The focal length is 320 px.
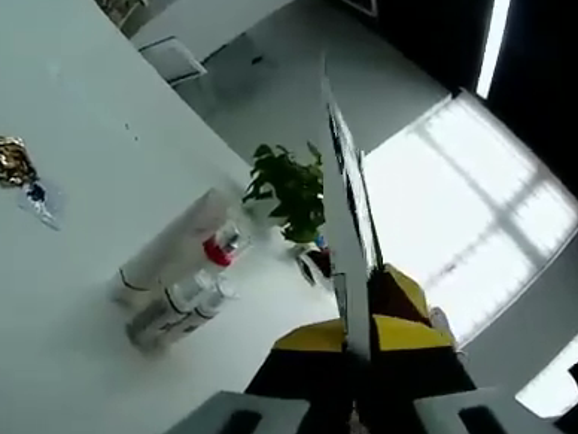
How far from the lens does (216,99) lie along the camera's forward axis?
3341 mm

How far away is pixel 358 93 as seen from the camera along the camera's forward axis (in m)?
2.893

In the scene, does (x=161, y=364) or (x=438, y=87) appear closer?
(x=161, y=364)

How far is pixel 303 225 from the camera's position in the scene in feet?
3.667

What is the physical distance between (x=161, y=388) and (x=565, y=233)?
300.9cm

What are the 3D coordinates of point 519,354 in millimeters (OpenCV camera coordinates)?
(1708, 1177, 1827)

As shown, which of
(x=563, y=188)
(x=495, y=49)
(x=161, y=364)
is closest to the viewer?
(x=161, y=364)

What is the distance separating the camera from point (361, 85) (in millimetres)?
2906

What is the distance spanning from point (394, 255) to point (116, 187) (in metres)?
2.326

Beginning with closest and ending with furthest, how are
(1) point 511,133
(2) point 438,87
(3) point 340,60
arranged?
(1) point 511,133 → (2) point 438,87 → (3) point 340,60

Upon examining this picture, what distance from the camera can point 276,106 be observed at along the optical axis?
309.1cm

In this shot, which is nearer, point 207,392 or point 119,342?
point 119,342

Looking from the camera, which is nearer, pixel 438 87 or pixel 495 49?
pixel 495 49

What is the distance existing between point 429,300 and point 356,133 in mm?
1625

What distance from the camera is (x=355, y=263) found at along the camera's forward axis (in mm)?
95

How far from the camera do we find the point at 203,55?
2.830 m

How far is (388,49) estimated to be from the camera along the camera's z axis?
2939mm

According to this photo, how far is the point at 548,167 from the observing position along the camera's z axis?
7.014 ft

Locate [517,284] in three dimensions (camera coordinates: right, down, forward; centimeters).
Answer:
(180.8, 62.3, 203.9)

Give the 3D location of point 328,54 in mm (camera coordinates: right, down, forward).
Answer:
(381, -1766, 3105)

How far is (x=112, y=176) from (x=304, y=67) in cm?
310.6

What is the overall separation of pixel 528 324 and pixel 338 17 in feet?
12.620

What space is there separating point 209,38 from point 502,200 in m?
3.141
